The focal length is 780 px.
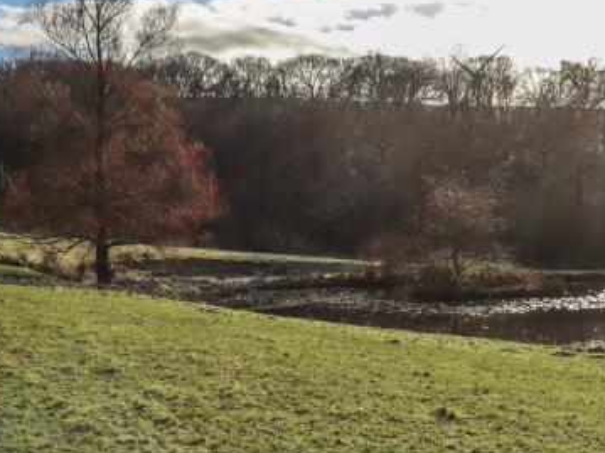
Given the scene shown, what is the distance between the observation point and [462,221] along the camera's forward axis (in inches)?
1623

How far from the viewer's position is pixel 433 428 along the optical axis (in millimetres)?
11304

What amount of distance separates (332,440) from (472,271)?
32266mm

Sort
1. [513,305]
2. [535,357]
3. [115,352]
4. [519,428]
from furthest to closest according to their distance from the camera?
[513,305] > [535,357] > [115,352] > [519,428]

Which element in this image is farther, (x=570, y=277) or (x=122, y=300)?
(x=570, y=277)

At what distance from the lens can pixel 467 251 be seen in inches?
1730

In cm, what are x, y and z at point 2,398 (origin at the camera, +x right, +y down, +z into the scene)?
(-444, 254, 1124)

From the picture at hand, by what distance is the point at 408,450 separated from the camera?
33.6 feet

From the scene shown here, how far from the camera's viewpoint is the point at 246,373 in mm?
13907

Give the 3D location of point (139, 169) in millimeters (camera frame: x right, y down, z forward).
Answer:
(-6323, -2196, 29914)

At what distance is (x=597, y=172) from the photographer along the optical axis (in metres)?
74.0

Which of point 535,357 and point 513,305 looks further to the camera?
point 513,305

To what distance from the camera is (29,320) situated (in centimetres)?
1715

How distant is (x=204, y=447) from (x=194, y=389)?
2.68 metres

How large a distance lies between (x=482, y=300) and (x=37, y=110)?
22.8 metres

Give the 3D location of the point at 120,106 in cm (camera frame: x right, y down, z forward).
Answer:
(-713, -466, 3035)

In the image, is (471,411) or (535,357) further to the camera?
(535,357)

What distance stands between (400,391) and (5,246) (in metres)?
29.2

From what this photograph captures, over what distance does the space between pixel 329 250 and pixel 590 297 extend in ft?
99.9

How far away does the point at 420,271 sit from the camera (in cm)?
4064

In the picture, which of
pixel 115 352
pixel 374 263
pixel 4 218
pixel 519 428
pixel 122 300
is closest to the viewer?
pixel 519 428

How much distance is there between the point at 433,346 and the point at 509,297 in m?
21.3

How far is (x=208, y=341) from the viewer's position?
16.7 meters
